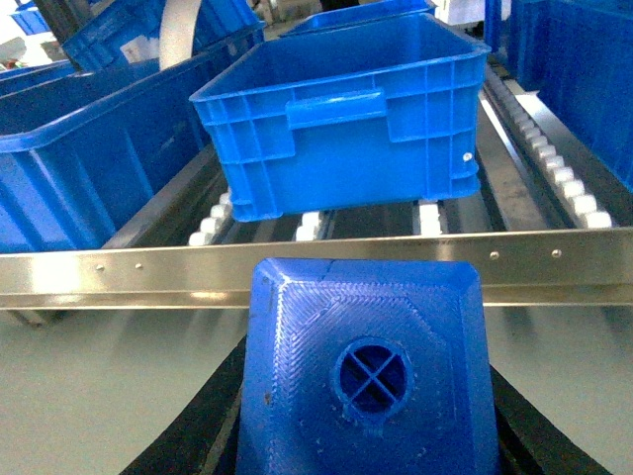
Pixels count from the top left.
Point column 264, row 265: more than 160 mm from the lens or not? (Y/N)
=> N
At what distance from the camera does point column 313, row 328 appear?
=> 67 mm
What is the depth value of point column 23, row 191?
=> 474 mm
